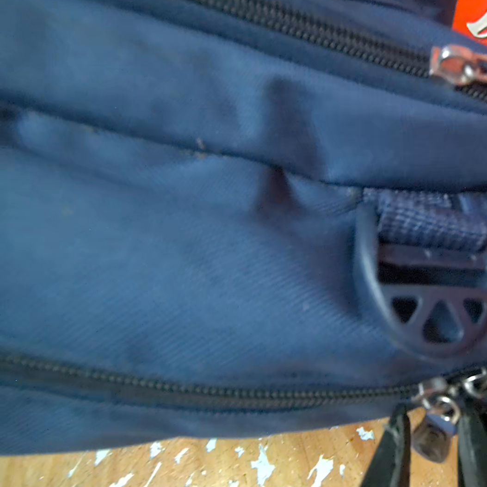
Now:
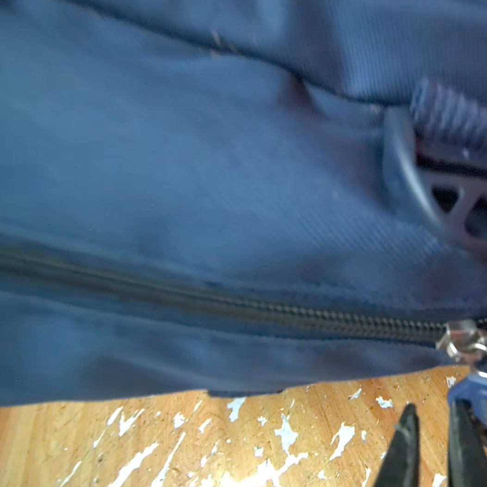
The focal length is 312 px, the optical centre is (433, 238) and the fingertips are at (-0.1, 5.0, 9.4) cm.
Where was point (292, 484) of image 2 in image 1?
out of view
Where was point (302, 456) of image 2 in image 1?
out of view
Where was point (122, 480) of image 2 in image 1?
out of view
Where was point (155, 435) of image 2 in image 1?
[130, 465]
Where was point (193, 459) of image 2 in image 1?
out of view
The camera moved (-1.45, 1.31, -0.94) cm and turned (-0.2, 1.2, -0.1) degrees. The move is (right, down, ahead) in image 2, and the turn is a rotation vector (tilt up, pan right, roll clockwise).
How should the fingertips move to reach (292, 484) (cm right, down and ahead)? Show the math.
Match in image 1: out of view, so can't triangulate
Estimated depth ≈ 17.7 cm
Right of the camera ≈ -8.0 cm
Down from the camera ≈ 13.1 cm
Offset = (right, down, depth) − fingertips = (-8.0, 13.1, 17.7) − (-0.1, 5.0, 9.4) = (-7.9, 8.1, 8.3) cm
Between the fingers? no
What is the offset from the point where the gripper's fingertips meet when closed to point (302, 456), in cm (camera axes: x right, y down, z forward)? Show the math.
Match in image 1: out of view, so can't triangulate
Estimated depth ≈ 18.6 cm
Right of the camera ≈ -7.8 cm
Down from the camera ≈ 12.2 cm
Offset = (right, down, depth) − fingertips = (-7.8, 12.2, 18.6) − (-0.1, 5.0, 9.4) = (-7.7, 7.2, 9.2) cm
Between the fingers? no
